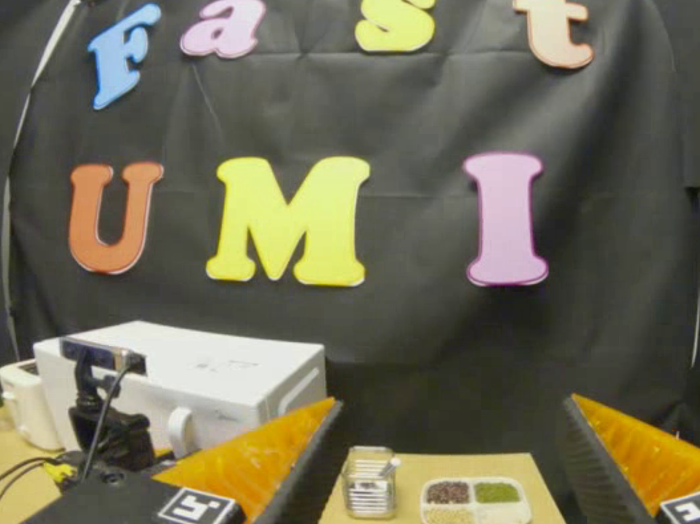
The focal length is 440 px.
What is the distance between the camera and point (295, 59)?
0.93 metres

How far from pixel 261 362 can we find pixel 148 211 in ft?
1.81

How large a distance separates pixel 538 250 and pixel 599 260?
0.469 feet

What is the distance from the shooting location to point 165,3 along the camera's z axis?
3.188 feet

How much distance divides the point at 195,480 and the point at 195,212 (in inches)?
36.66

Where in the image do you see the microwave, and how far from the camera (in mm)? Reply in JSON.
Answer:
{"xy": [213, 389], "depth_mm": 491}

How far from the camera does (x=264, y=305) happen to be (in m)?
0.92

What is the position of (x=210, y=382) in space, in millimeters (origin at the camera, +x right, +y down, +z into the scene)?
(-186, 175, 512)

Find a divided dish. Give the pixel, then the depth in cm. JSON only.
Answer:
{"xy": [476, 503], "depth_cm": 54.5}

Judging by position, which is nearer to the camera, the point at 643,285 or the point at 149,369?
the point at 149,369

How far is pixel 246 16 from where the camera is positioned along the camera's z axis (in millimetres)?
953

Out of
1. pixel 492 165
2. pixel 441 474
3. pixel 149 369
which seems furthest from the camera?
pixel 492 165

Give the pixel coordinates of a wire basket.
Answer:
[368, 482]

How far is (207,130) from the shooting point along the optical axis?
0.95 metres

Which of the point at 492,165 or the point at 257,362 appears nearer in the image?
the point at 257,362

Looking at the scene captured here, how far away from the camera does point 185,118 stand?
0.95 m

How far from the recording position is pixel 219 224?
945 millimetres

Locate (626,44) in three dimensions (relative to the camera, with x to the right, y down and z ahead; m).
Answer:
(0.648, -0.613, 0.748)

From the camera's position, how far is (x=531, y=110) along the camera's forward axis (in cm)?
81.7

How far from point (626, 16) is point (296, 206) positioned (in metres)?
1.01
